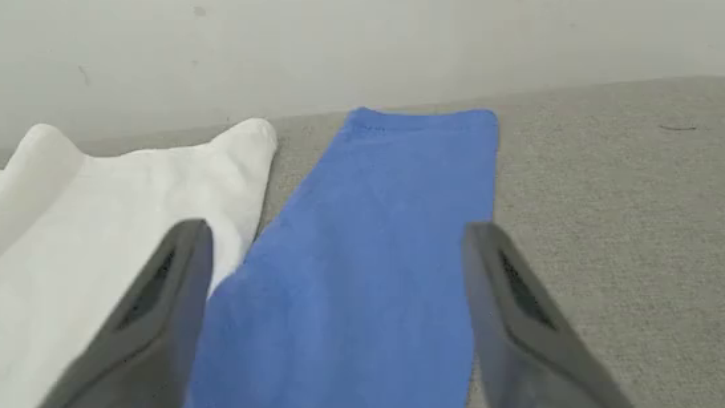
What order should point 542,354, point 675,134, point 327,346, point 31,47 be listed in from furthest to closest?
point 31,47 → point 675,134 → point 327,346 → point 542,354

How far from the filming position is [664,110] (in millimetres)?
418

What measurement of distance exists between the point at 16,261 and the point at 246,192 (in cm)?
13.1

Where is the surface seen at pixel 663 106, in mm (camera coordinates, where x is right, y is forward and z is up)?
(194, 425, 63)

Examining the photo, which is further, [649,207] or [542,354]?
[649,207]

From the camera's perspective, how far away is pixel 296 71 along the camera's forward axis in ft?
1.928

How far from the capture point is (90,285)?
0.332 meters

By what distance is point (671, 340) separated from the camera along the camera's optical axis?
0.887 ft

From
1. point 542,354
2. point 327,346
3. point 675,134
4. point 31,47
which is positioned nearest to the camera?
point 542,354

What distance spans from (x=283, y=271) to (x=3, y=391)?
0.436 ft

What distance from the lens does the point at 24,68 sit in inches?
23.22

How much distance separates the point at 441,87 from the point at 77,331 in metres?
0.394

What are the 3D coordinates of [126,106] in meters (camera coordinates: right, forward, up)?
(-0.229, 0.616, 0.093)

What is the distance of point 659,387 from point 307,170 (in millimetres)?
224

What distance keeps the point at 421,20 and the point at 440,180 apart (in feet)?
0.769

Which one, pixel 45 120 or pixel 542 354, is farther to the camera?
pixel 45 120

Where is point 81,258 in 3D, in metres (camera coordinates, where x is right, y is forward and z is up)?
(-0.153, 0.350, -0.030)

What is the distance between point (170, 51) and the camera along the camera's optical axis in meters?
0.576

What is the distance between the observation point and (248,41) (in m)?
0.570

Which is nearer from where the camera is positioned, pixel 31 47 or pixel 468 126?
pixel 468 126

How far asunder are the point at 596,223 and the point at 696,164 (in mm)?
85

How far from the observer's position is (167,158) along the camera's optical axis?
42.4cm

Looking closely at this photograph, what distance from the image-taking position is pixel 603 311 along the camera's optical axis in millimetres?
285
